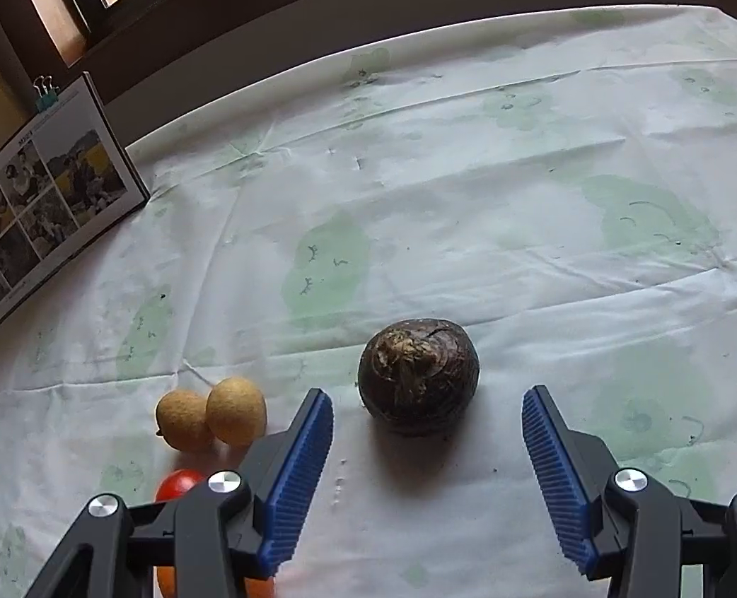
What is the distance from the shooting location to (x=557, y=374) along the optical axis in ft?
0.44

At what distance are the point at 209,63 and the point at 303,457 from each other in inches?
28.57

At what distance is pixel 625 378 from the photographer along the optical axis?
4.88 inches

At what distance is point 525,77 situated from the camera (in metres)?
0.26

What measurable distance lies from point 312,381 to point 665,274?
5.77 inches

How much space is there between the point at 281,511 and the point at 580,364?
4.20 inches

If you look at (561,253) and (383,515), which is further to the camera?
(561,253)

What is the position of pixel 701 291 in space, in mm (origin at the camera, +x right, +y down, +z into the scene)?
(124, -2, 128)

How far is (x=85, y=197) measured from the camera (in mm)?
348

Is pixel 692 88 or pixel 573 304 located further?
pixel 692 88

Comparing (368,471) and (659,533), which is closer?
(659,533)

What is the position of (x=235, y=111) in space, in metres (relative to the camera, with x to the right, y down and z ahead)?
(-0.134, -0.179, 0.382)

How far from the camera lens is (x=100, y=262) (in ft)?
1.07

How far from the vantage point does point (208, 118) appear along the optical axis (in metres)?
0.39

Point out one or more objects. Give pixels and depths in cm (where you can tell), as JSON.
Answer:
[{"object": "dark brown avocado", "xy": [420, 375], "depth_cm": 12.6}, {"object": "orange", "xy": [257, 596], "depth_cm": 10.9}, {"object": "small tomato", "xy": [177, 484]}]

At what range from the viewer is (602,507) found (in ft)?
0.22

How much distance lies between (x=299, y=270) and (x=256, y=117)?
0.23 meters

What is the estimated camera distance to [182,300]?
0.24 m
